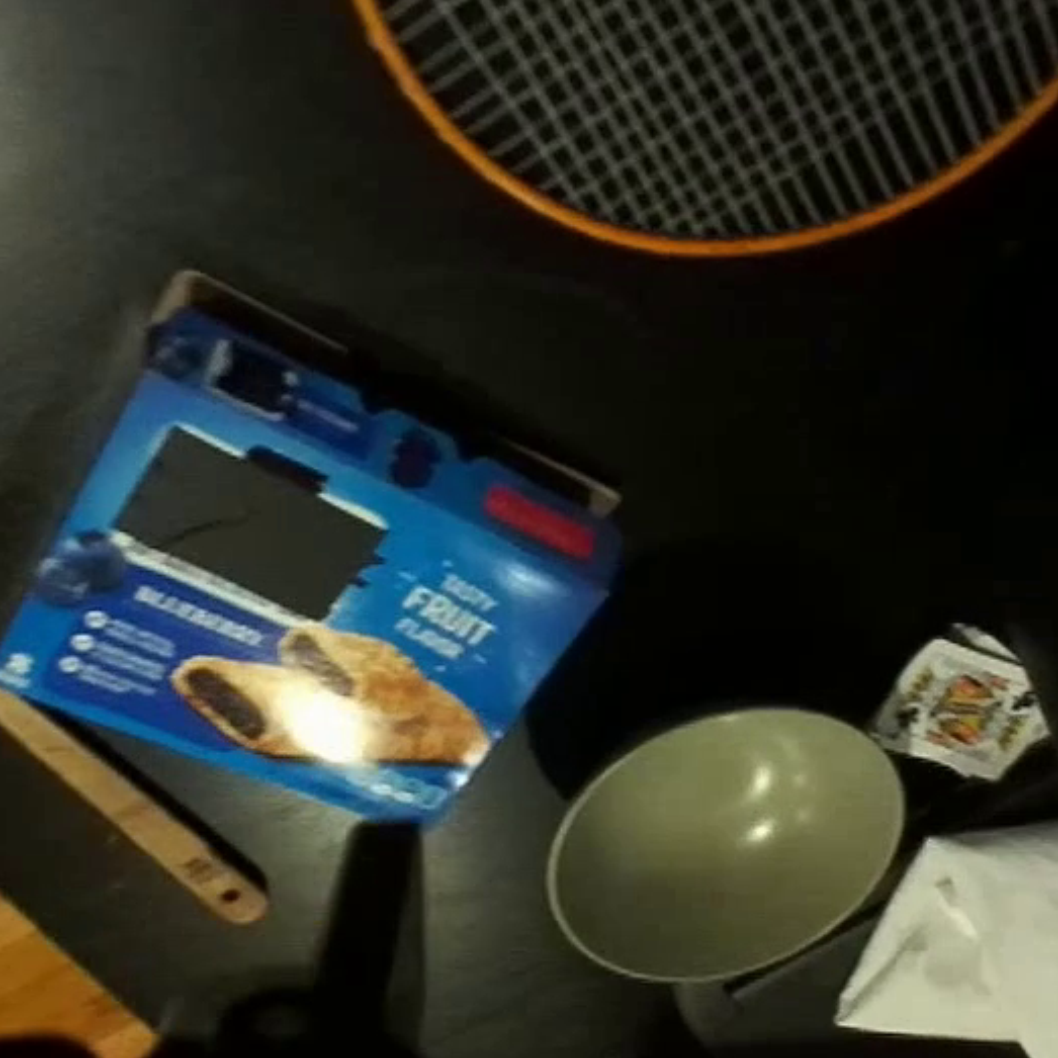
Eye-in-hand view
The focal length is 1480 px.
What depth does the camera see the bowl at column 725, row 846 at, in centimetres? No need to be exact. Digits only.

73

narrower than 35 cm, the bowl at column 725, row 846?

Yes

